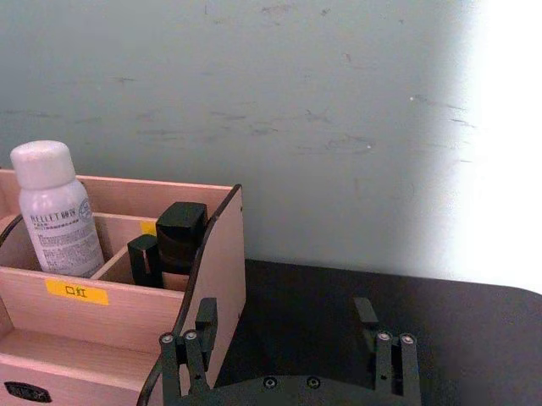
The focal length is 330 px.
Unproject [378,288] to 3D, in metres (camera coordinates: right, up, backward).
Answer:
(0.128, -0.098, -0.385)

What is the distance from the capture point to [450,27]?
306mm

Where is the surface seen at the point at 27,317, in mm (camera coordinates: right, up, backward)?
(-191, -91, -262)

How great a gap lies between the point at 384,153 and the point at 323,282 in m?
0.164

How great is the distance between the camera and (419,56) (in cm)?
32.0

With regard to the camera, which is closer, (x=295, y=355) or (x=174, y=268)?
(x=174, y=268)

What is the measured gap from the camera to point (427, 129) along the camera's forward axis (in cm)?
34.6

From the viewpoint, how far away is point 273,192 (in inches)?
16.06

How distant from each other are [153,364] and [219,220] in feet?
0.382

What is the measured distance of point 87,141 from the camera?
42.4 cm

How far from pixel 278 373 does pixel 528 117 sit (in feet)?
1.123

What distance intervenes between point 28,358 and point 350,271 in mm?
327

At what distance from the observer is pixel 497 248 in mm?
385

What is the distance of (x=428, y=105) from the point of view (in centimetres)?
33.7

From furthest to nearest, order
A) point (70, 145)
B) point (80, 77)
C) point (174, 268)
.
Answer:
point (70, 145) → point (80, 77) → point (174, 268)

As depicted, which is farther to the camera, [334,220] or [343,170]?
[334,220]

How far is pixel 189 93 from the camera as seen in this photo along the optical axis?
37.4 cm

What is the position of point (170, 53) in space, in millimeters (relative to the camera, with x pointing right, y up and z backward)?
(-106, 162, -359)

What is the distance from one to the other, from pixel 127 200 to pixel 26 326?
5.24 inches

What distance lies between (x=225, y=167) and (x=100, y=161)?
17.0cm

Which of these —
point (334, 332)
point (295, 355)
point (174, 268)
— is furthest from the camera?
point (334, 332)

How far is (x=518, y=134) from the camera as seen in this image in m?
0.333

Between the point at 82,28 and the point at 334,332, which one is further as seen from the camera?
the point at 82,28
